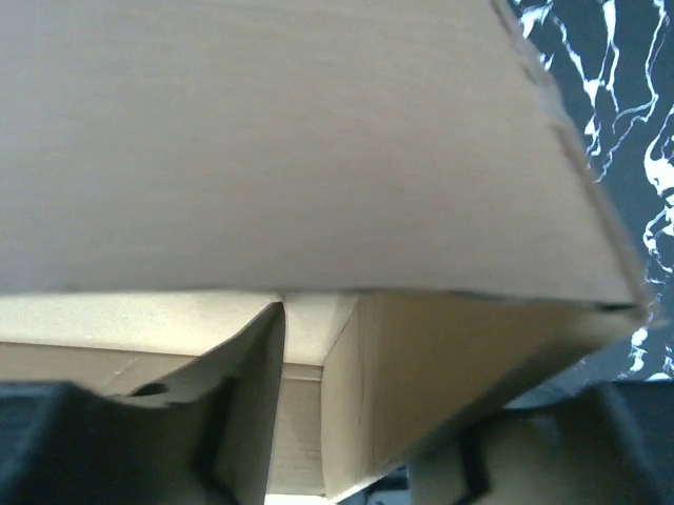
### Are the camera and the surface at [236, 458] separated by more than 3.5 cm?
Yes

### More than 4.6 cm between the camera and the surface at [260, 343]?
Yes

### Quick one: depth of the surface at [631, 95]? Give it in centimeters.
21.3

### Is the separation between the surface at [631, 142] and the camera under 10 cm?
No

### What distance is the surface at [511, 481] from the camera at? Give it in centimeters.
5.6

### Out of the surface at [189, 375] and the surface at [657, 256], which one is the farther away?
surface at [657, 256]

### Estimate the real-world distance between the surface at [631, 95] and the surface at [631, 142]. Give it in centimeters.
2.5

